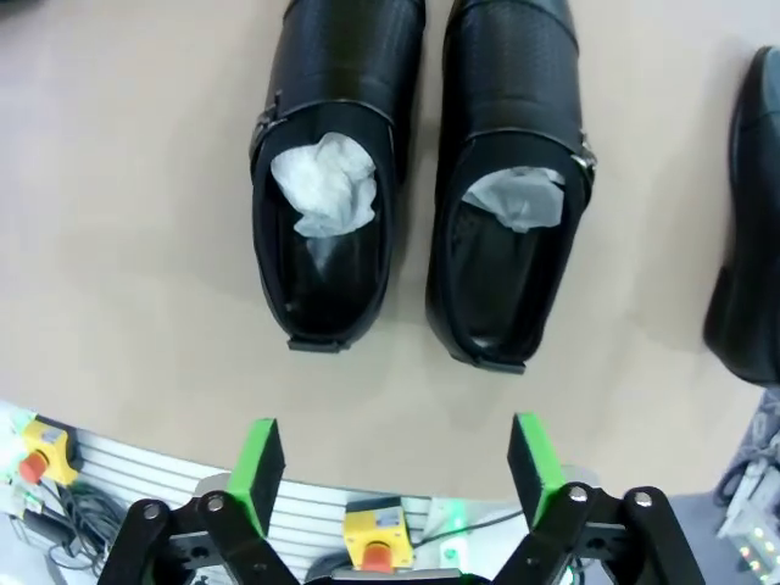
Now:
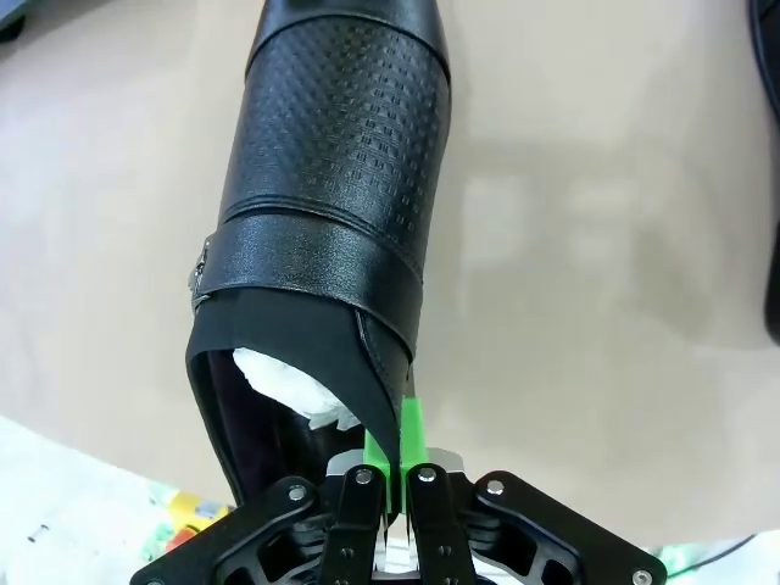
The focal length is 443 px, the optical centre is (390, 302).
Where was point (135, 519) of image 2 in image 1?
out of view
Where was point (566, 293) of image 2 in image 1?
[244, 264]
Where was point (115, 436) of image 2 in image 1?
out of view
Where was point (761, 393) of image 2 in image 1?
[438, 364]
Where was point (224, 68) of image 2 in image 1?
[49, 91]
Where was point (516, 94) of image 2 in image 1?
[216, 117]
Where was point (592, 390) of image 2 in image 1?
[272, 341]
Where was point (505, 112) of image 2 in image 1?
[207, 131]
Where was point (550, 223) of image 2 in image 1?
[232, 212]
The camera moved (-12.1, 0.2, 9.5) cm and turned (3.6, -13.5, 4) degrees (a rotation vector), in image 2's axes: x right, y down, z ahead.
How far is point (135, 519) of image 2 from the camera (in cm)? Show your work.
Match in image 1: out of view, so can't triangulate
Depth by eye ≈ 46.2 cm
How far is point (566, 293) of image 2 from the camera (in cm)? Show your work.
Match in image 1: (244, 264)
Lens distortion: too large to triangulate
Depth by eye ≈ 21.7 cm
